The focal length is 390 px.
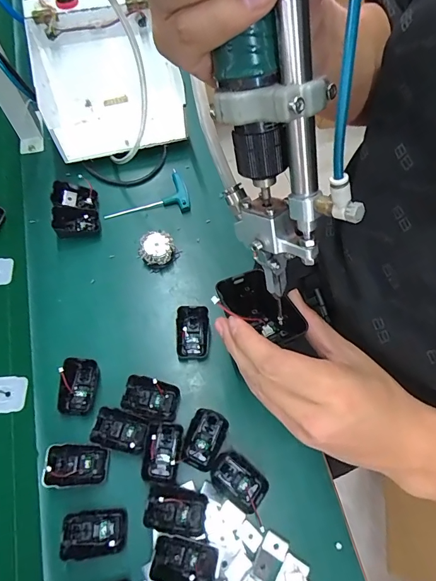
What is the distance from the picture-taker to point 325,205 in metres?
0.18

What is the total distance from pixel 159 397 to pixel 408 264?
0.36 m

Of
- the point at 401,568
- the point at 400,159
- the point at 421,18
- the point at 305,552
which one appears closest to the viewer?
the point at 421,18

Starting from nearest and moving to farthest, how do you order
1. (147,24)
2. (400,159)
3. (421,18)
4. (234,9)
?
1. (234,9)
2. (421,18)
3. (400,159)
4. (147,24)

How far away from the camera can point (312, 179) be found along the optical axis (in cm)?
17.9

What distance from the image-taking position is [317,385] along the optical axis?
0.738 feet

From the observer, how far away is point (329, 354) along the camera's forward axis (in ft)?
0.86

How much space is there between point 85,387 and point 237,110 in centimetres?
45.0

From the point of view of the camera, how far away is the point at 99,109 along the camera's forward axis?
689mm

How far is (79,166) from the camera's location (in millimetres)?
651

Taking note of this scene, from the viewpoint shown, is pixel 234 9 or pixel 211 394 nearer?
pixel 234 9

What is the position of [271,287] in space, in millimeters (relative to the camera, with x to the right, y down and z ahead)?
(33, -3, 243)

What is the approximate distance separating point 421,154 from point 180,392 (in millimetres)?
407

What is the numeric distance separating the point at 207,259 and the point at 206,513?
0.34 m

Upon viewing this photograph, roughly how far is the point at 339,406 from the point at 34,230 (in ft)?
1.80

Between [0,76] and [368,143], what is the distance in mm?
559

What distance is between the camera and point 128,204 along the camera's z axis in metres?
0.64

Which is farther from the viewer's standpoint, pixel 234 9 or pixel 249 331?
pixel 249 331

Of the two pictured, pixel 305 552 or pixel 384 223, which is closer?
pixel 384 223

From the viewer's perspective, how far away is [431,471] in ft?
0.81

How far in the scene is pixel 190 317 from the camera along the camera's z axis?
1.819ft

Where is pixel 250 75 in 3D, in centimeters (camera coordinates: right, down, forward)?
(1.4, -9.1, 15.8)

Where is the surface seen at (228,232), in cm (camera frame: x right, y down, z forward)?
(1.7, -9.5, 62.5)
